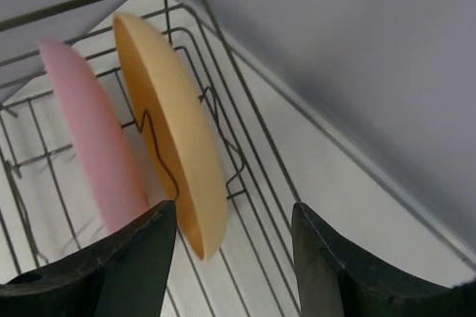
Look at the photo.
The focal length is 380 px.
[INFO] remaining gripper advance to the yellow plate at [162, 89]: 83 millimeters
[INFO] forward gap from the gripper tips along the approach axis to the pink plate at [103, 150]: 59 millimeters
[INFO] left/right shift for the yellow plate at [162, 89]: 41 millimeters left
[INFO] the dish rack at [17, 211] distance from viewpoint: 375 millimeters
[INFO] left/right shift for the pink plate at [103, 150]: 74 millimeters left
[INFO] side offset from the gripper to the dish rack at [17, 211]: 223 millimeters left
